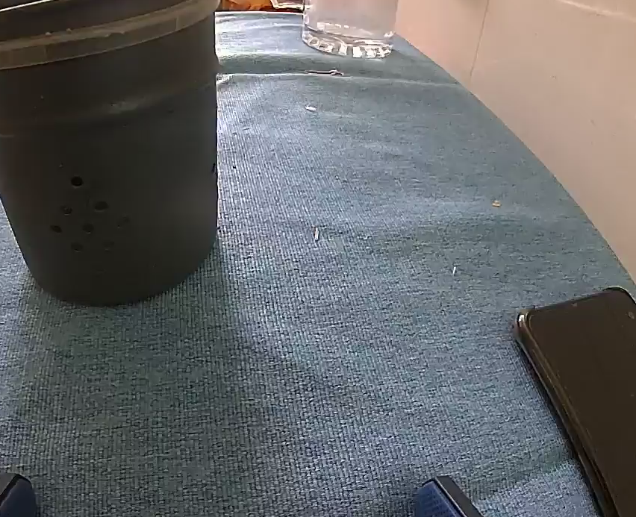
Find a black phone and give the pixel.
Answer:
(629, 428)

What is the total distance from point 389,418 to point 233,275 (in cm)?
7.2

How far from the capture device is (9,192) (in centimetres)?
11.0

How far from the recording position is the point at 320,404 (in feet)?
0.412

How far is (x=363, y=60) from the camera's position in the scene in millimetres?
351

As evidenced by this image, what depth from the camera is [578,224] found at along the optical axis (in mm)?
226

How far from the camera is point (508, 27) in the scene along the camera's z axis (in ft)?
1.397

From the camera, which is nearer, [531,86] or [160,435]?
[160,435]

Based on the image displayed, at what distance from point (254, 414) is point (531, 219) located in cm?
17.3

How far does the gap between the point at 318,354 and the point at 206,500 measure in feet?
0.184

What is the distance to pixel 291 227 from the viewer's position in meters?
0.181

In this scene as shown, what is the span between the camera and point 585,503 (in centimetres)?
11.2

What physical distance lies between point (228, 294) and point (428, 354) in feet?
0.227

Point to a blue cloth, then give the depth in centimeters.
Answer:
[308, 295], 15.6 centimeters

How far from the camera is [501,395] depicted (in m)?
0.138

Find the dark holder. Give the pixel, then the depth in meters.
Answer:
(100, 151), 0.103 meters

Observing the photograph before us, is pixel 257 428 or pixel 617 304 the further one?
pixel 617 304

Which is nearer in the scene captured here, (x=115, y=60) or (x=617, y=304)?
(x=115, y=60)

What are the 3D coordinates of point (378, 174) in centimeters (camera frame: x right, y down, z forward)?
(3.0, -4.1, 22.0)

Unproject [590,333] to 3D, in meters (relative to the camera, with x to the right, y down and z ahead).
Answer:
(0.108, 0.023, 0.155)
